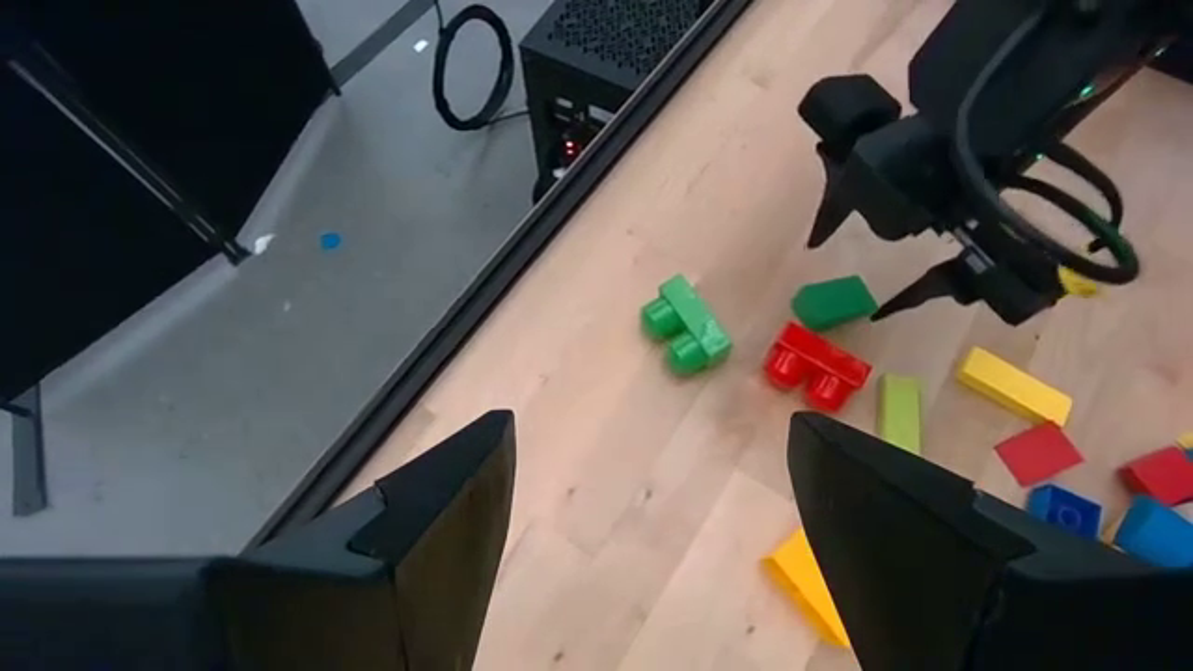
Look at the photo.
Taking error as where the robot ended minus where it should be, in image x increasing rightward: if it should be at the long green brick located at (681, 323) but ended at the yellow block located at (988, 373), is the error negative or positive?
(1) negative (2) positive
2

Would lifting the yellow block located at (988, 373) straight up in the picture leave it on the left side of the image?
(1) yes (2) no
2

